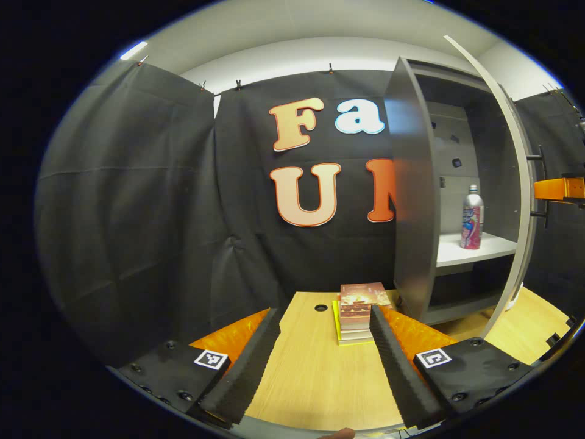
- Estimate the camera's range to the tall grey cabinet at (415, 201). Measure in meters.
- It's 0.436 m away.
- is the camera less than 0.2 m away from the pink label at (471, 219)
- No
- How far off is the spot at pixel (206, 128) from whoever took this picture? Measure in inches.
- 33.5 in, roughly.
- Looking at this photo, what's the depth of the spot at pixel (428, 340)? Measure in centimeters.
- I'd estimate 6.8 cm.
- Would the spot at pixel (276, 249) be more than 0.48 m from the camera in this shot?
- Yes
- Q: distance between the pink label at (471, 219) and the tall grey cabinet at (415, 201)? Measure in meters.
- About 0.174 m, straight-line.
